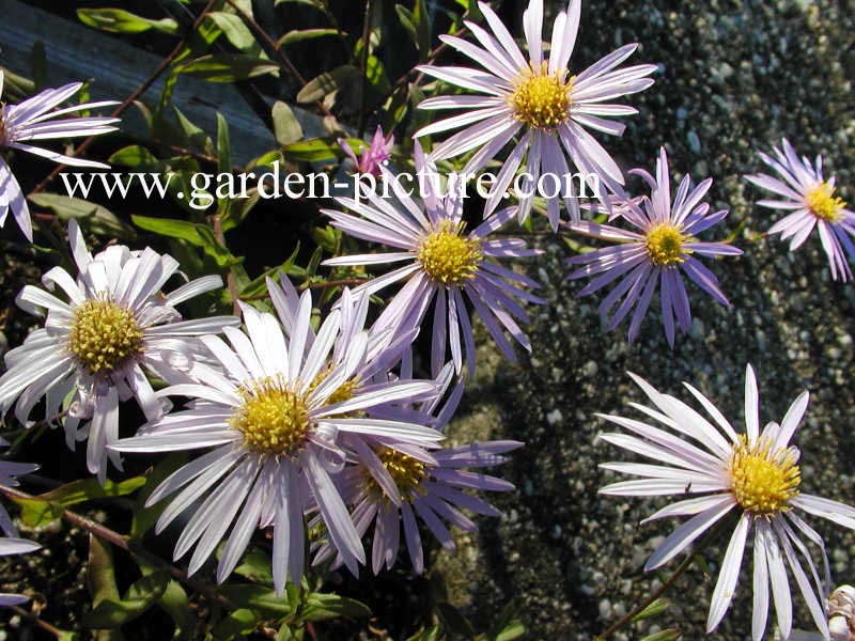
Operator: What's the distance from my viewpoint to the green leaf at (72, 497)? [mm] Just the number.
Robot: 176
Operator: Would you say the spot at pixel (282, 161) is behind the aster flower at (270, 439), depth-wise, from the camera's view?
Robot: Yes.
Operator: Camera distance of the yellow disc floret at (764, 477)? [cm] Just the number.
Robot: 18.3
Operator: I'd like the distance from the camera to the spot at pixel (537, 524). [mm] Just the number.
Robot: 248
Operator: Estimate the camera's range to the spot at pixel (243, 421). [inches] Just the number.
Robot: 6.4
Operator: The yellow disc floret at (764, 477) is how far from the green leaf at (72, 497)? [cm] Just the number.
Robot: 10.5
